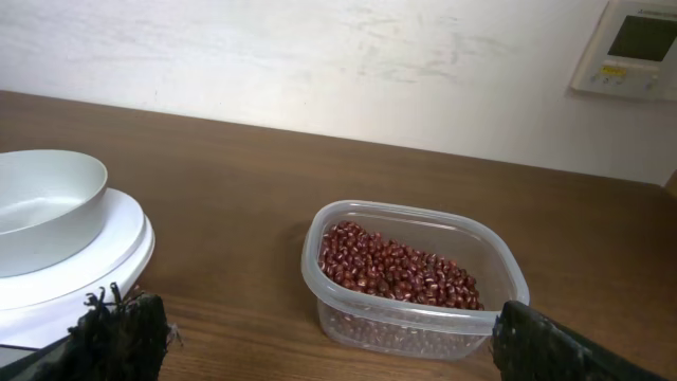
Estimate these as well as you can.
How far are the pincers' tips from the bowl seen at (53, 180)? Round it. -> About 13 inches.
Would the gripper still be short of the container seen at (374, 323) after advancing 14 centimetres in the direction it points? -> nope
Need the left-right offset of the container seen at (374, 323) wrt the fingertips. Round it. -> My estimate is 1 inch to the right.
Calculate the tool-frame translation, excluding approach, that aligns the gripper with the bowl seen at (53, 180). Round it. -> You'd move 10 inches left and 2 inches down.
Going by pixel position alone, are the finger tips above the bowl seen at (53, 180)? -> Nope.
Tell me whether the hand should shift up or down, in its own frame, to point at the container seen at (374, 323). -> It's down.
